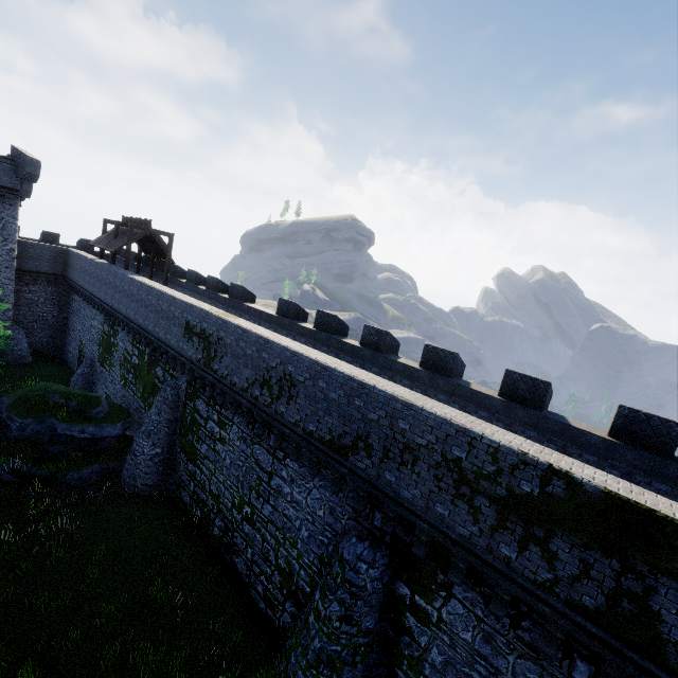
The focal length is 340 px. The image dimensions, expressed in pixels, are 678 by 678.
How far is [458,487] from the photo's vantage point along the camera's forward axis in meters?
7.84

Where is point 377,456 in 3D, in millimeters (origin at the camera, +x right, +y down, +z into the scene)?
(1058, 3202, 9273)

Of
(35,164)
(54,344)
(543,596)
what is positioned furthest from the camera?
(54,344)

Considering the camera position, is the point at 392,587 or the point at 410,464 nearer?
the point at 410,464

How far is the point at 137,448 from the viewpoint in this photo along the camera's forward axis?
1758 centimetres

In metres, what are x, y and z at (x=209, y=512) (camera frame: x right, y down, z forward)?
(-6.03, 8.05, 15.76)

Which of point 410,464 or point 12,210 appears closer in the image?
point 410,464

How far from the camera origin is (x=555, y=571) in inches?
260

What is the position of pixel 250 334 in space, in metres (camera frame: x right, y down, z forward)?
(-3.42, -0.18, 13.11)

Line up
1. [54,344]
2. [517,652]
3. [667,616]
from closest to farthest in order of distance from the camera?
1. [667,616]
2. [517,652]
3. [54,344]

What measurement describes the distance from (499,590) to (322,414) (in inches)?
237

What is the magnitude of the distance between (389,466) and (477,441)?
99.6 inches

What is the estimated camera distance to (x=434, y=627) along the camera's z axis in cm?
866

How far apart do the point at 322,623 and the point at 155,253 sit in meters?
28.4

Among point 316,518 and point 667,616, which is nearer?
point 667,616

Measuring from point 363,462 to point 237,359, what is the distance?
680cm

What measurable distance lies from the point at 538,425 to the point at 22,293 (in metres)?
41.1

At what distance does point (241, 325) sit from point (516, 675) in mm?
12708

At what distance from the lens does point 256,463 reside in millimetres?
13516

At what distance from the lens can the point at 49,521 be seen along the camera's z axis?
14.8 metres

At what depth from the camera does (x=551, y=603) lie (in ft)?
21.6

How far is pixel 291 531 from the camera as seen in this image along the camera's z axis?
478 inches

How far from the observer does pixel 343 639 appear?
357 inches
